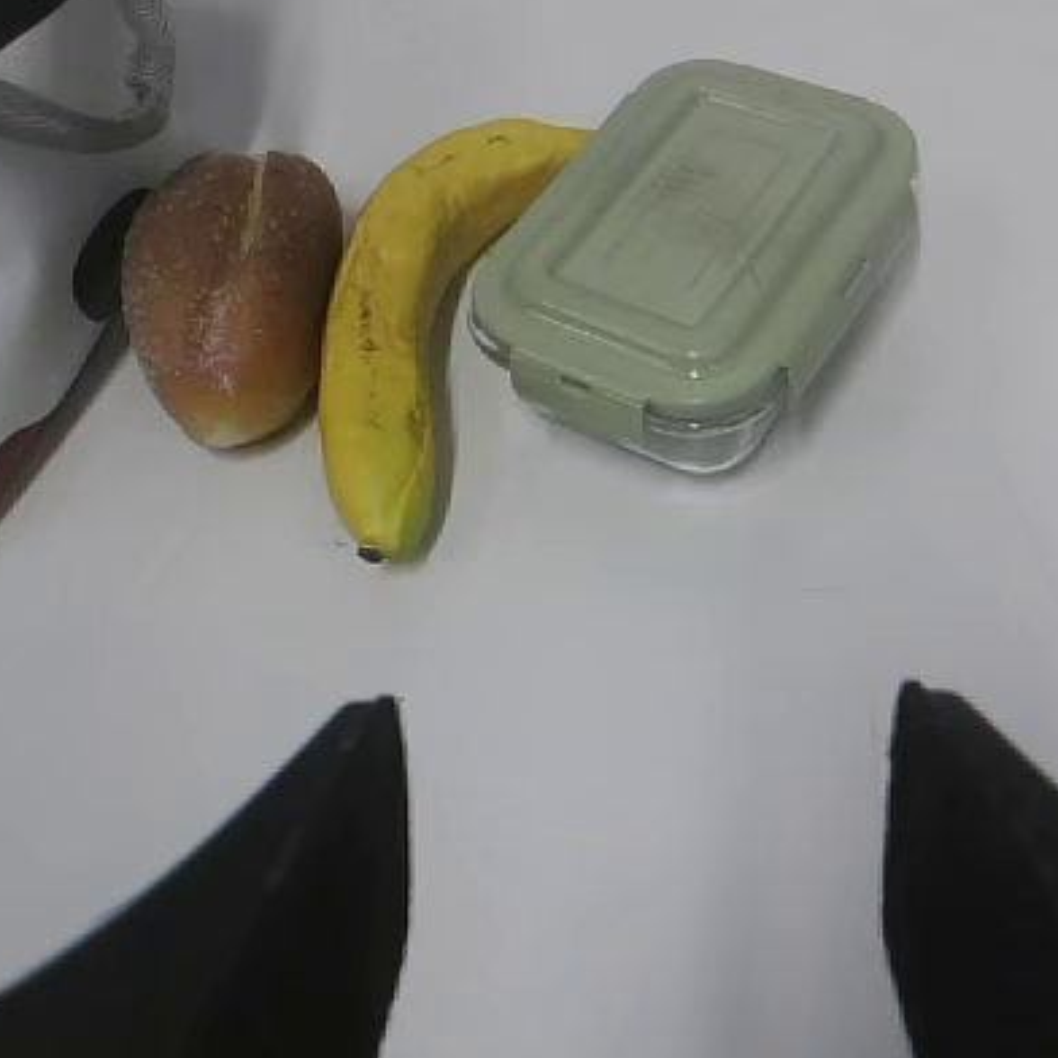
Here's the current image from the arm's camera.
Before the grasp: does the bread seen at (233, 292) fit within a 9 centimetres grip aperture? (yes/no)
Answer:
yes
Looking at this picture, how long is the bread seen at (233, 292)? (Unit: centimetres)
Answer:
9.7 centimetres
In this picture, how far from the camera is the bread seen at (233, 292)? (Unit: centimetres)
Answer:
41.0 centimetres
